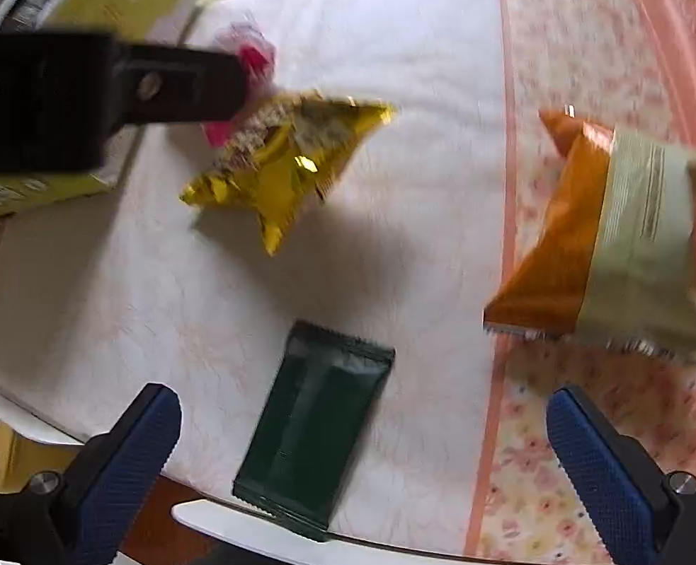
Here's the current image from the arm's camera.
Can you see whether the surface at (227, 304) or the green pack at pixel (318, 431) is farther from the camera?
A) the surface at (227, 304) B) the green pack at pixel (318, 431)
A) the surface at (227, 304)
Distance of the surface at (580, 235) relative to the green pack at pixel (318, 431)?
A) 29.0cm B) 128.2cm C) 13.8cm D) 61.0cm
C) 13.8cm
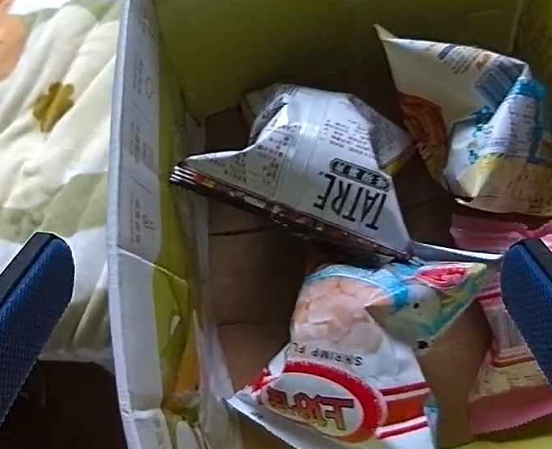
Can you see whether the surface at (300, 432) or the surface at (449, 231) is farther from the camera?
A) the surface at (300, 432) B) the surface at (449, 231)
B) the surface at (449, 231)
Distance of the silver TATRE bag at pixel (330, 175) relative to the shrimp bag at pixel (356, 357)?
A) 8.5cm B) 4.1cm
A) 8.5cm
